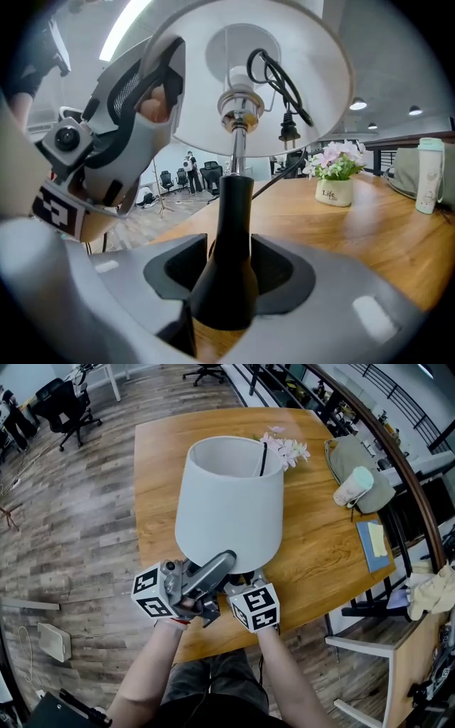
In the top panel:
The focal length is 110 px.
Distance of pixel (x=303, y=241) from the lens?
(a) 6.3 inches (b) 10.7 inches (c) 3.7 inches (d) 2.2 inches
(a)
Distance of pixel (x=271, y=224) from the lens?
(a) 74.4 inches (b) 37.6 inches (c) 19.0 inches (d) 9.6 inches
(d)
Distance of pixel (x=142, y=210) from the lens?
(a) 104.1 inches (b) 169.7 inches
(a)
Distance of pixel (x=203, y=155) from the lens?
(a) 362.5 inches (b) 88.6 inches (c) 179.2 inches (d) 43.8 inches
(c)
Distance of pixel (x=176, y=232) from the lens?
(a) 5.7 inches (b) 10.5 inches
(b)
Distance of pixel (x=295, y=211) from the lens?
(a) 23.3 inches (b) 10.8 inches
(b)
